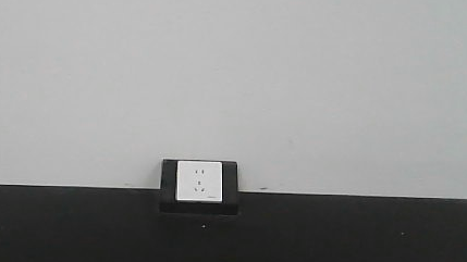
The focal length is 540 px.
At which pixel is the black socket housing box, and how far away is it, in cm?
(231, 202), 99.0 cm
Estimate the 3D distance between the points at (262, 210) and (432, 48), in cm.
41.2
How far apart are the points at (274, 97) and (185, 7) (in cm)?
23.0
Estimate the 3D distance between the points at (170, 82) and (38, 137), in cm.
28.2
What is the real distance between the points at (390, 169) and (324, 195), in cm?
13.5
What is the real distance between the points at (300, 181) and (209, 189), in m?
0.196
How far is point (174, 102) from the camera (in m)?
1.007
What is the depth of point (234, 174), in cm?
102.9
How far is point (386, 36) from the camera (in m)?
0.938
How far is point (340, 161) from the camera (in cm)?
103.5
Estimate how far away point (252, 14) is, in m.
0.930
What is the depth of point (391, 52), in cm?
95.1
